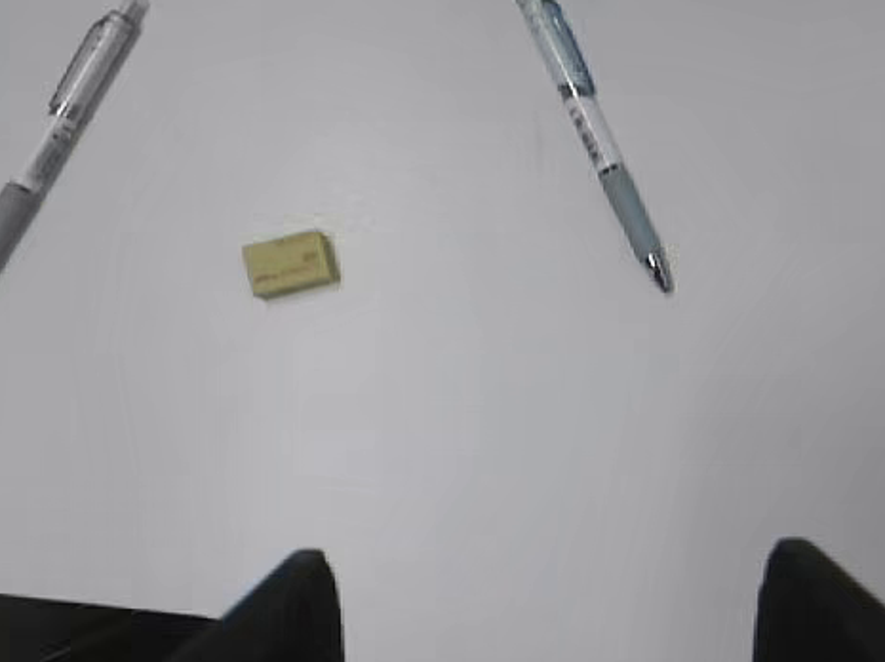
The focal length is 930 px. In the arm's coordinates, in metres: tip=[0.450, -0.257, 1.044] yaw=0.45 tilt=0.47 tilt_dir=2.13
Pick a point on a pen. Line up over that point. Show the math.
Pen: at (98, 58)
Spot straight below the gripper: (576, 512)
Gap right in the picture ≈ -0.191 m
Gap up in the picture ≈ 0.187 m
Picture right, in the arm's axes = (cos(yaw), sin(yaw)) = (cos(0.45), sin(0.45)) = (0.900, 0.435)
Picture up, in the arm's axes = (-sin(yaw), cos(yaw)) = (-0.435, 0.900)
Move = gap right × picture right + gap up × picture up = -0.191 × (0.900, 0.435) + 0.187 × (-0.435, 0.900) = (-0.253, 0.085) m
Target = tip + move = (0.450, -0.257) + (-0.253, 0.085) = (0.197, -0.172) m
Length of the move = √((-0.253)² + 0.085²) = 0.267 m
Lined up to begin with (within 0.02 m)? 0.267 ≥ 0.02, so no
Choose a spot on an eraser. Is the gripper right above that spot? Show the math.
Eraser: at (288, 265)
Spot straight below the gripper: (576, 512)
Gap right in the picture ≈ -0.115 m
Gap up in the picture ≈ 0.101 m
Picture right, in the arm's axes = (cos(yaw), sin(yaw)) = (cos(0.45), sin(0.45)) = (0.900, 0.435)
Picture up, in the arm's axes = (-sin(yaw), cos(yaw)) = (-0.435, 0.900)
Move = gap right × picture right + gap up × picture up = -0.115 × (0.900, 0.435) + 0.101 × (-0.435, 0.900) = (-0.147, 0.041) m
Target = tip + move = (0.450, -0.257) + (-0.147, 0.041) = (0.303, -0.216) m
Length of the move = √((-0.147)² + 0.041²) = 0.153 m
Lined up (within 0.02 m)? 0.153 ≥ 0.02, so no
